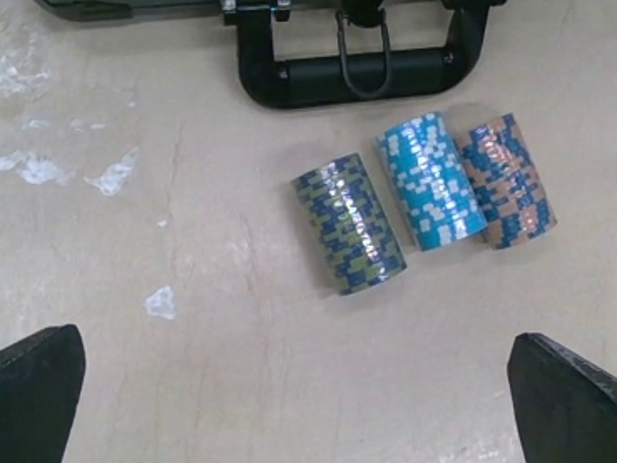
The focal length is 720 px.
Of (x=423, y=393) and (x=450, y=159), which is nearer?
(x=450, y=159)

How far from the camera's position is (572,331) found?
1.410 feet

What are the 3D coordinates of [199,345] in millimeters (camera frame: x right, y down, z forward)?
(-57, 60, 382)

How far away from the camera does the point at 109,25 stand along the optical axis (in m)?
0.383

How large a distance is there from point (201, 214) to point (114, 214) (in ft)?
0.146

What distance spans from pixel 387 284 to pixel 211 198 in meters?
0.109

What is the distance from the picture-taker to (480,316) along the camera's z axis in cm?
41.7

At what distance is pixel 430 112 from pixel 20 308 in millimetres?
231

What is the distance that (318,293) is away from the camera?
398 millimetres

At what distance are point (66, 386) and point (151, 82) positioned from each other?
0.271 metres

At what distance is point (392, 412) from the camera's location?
402mm

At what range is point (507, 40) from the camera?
43.4 cm

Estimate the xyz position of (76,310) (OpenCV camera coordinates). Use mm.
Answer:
(-118, 40, 370)

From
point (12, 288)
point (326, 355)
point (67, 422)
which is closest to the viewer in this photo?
point (67, 422)

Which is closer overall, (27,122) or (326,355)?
(27,122)

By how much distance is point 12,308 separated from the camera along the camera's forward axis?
0.363 meters

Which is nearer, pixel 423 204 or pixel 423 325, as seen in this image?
pixel 423 204

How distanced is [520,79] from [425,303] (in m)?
0.149

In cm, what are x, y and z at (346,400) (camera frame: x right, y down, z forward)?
(2.1, 9.3, 39.7)

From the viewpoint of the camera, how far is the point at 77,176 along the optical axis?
1.229 feet

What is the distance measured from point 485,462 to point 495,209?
14.6cm

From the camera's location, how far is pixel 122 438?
370mm

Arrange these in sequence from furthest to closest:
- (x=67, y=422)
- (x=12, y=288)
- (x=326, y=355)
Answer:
(x=326, y=355), (x=12, y=288), (x=67, y=422)
